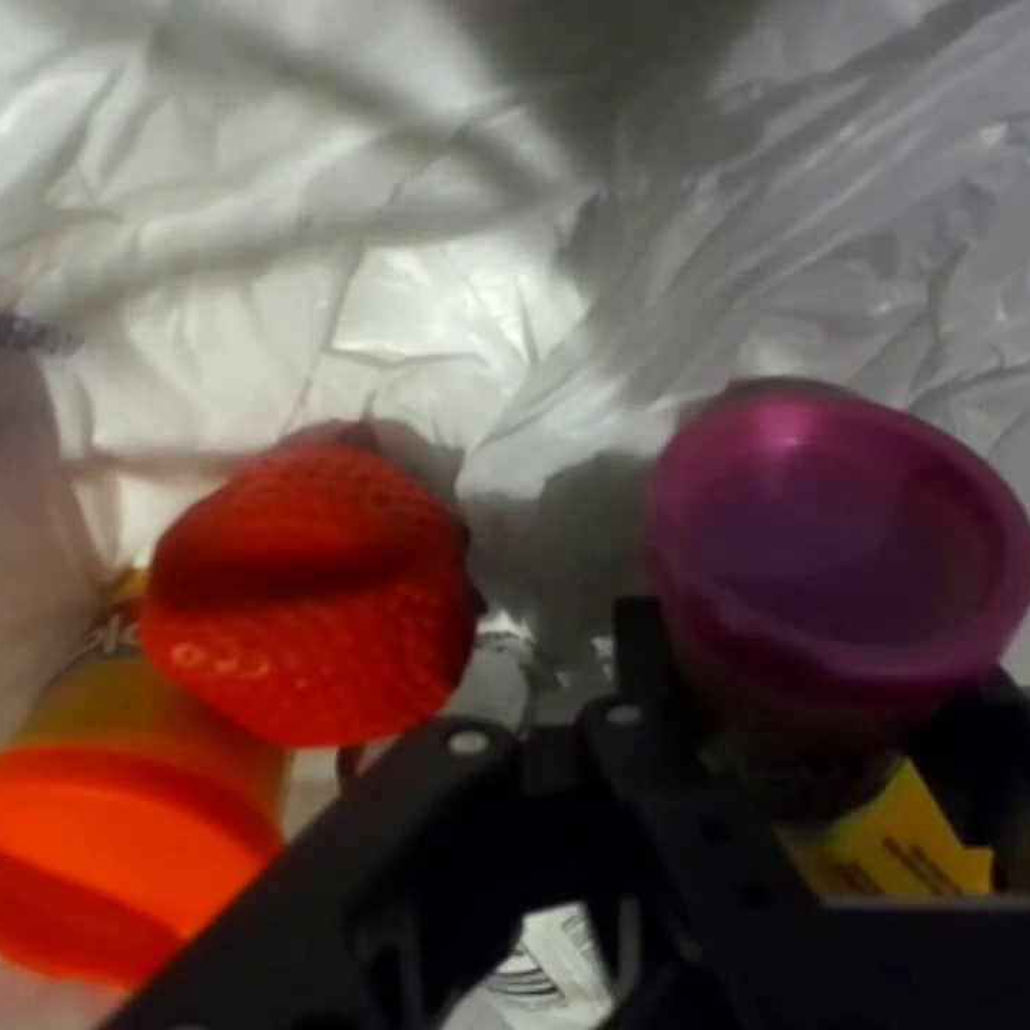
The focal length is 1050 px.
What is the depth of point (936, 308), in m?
0.153
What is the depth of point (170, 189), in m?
0.134
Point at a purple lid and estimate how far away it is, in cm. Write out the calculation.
Position in the image: (839, 534)
Endpoints: (651, 481), (1020, 620)
Size in the image = sqrt((1020 - 651)**2 + (620 - 481)**2) = 394 px
Actual size ~ 5.1 cm
Distance = focal length * actual size / size in the image = 1050 * 5.1 / 394 = 13.6 cm
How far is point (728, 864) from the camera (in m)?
0.092
